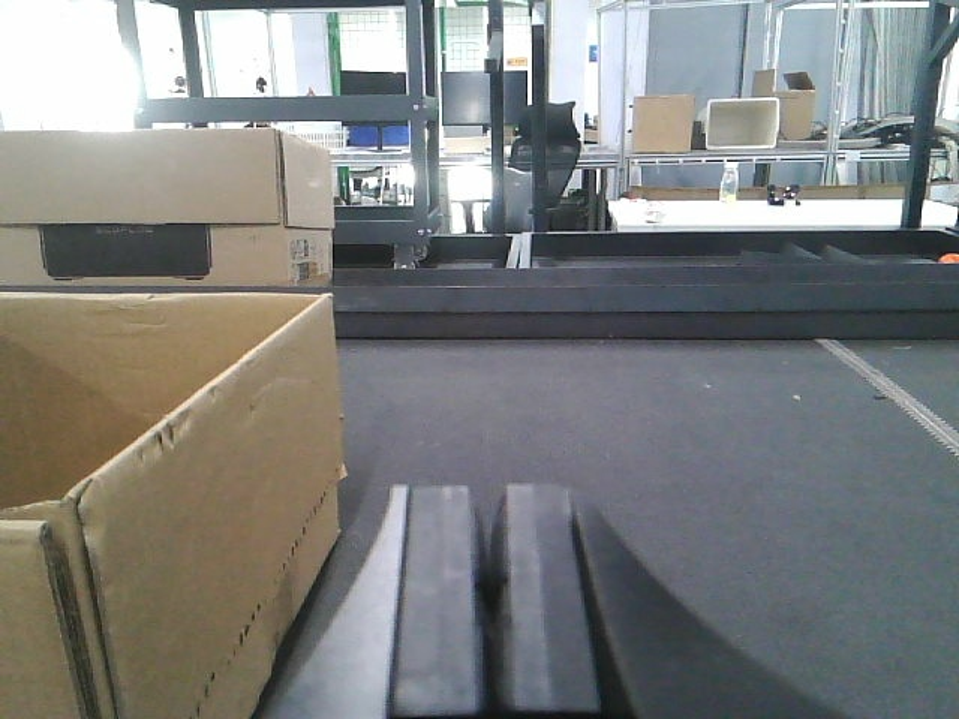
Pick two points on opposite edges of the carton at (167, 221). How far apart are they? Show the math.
True size ≈ 22.8 cm
Opposite edges: (167, 131), (167, 283)
Apparent size = 283 − 131 = 152 px
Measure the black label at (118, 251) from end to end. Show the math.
True size ≈ 24.7 cm
Opposite edges: (42, 251), (209, 251)
Apparent size = 209 − 42 = 167 px
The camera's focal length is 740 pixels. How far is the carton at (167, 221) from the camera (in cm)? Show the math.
Depth = focal length × true size / apparent size = 740 × 22.8 / 152 = 111.0 cm
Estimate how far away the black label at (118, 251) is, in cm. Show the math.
Depth = focal length × true size / apparent size = 740 × 24.7 / 167 = 109.4 cm
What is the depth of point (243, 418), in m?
0.387
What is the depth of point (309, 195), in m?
1.159
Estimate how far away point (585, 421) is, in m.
0.790
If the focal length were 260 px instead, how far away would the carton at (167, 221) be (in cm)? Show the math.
Depth = focal length × true size / apparent size = 260 × 22.8 / 152 = 39.0 cm
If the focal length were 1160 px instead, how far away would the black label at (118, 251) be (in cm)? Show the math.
Depth = focal length × true size / apparent size = 1160 × 24.7 / 167 = 171.6 cm
